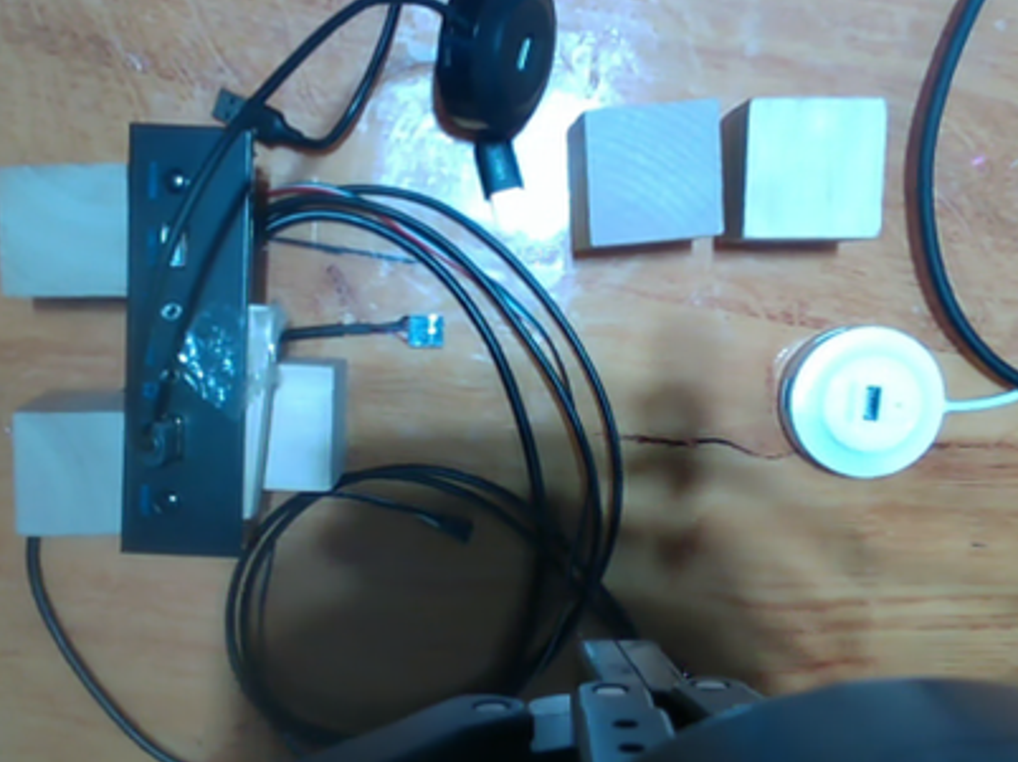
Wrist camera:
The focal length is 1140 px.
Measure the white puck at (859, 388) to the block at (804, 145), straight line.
10.0 centimeters

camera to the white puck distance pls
44.8 centimeters

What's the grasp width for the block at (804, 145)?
5.5 centimeters

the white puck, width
6.2 centimeters

